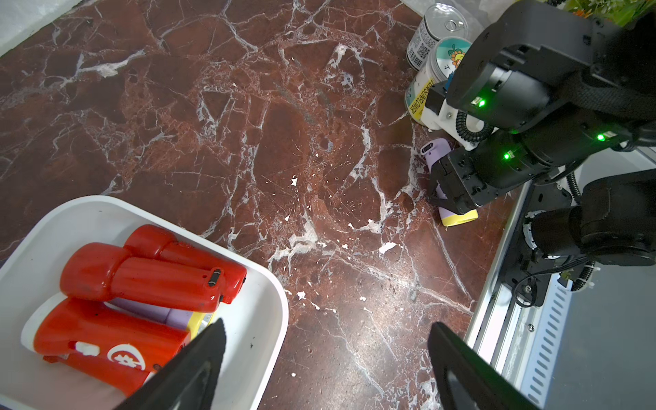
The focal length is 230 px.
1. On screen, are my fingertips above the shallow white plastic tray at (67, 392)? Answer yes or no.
Yes.
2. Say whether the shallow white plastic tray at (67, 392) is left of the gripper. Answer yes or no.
yes
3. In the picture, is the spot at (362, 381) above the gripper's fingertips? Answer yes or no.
No.
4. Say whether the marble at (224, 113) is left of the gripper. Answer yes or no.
yes
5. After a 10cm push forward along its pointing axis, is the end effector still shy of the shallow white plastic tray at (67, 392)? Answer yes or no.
no
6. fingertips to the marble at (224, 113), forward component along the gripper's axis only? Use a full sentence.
Moving straight along its axis, the tool tip reaches the level of the marble at (224, 113) after 28.9cm.
